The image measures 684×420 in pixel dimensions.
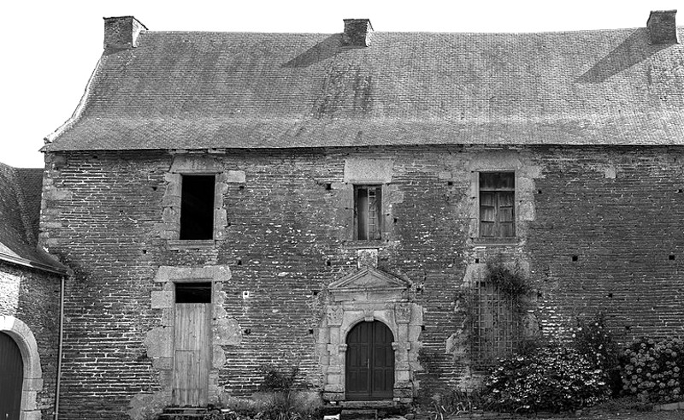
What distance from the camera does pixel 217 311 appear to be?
1689 cm

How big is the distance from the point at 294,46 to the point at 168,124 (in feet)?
11.9

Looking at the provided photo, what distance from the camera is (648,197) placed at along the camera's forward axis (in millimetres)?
16641

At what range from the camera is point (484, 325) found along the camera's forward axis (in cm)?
1653

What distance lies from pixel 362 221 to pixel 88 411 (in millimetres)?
5774

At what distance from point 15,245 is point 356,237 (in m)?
5.80

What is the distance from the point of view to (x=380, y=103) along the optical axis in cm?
1830

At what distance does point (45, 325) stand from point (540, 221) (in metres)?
8.65

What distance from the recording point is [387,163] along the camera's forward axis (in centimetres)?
1709

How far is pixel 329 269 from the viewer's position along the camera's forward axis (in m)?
16.9

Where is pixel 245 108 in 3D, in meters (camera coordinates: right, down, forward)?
(-1.82, -1.93, 18.39)

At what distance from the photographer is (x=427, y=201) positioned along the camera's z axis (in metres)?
17.0

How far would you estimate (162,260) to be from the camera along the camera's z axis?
1712 cm

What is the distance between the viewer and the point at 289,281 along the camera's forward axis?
16922 millimetres

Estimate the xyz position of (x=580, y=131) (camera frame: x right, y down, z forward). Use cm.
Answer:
(418, -138, 1703)

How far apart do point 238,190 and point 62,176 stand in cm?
322

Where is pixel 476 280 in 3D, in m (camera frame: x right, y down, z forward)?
(2.31, 1.22, 16.64)

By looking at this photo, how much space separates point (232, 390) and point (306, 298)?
2017mm
